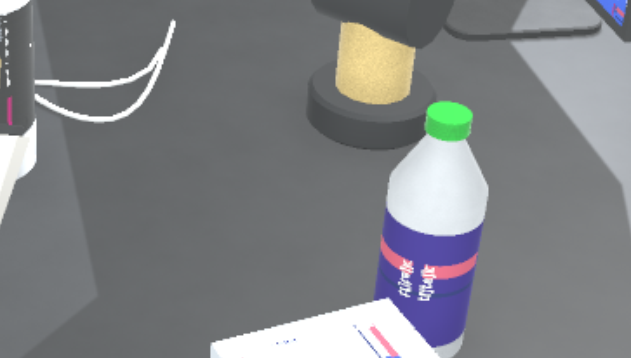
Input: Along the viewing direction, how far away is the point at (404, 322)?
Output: 947 millimeters
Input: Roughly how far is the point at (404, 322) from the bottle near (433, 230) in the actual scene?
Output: 66 millimeters
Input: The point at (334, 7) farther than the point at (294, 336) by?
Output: 304 millimeters
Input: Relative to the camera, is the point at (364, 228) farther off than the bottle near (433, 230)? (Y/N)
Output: Y
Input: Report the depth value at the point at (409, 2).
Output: 1183 millimeters
